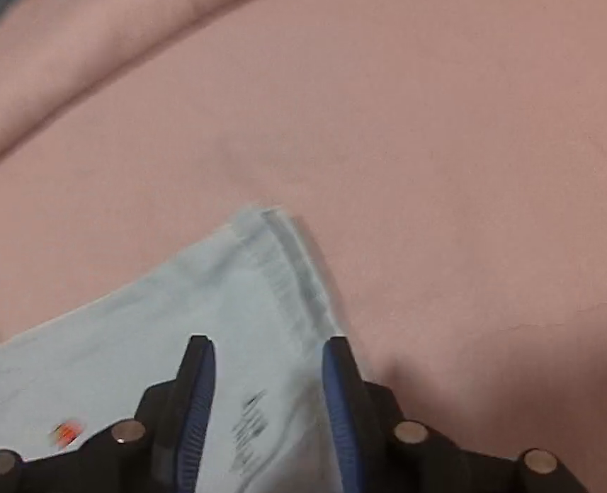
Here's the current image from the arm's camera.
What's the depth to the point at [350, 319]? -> Maybe 162 millimeters.
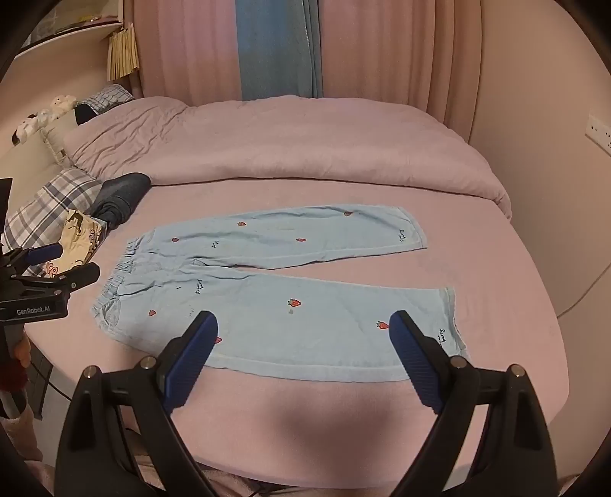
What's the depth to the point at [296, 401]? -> Maybe 253 millimeters.
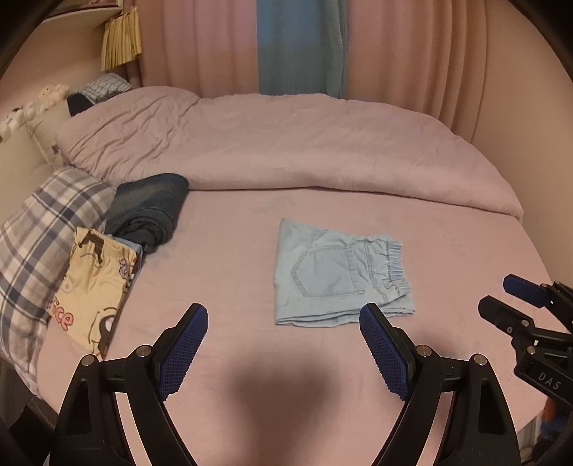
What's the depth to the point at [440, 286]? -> Maybe 338 millimeters.
